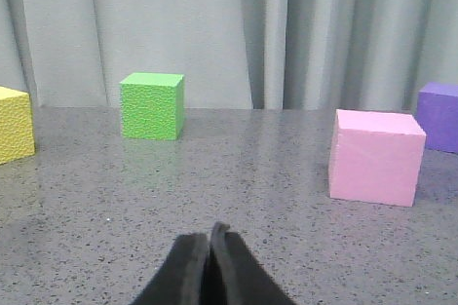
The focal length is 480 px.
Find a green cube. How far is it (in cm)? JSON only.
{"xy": [153, 101], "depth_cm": 49.8}
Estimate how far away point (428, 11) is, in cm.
65.8
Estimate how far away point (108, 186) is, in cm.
39.5
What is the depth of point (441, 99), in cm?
49.1
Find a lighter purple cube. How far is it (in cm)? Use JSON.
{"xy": [450, 109], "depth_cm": 48.9}
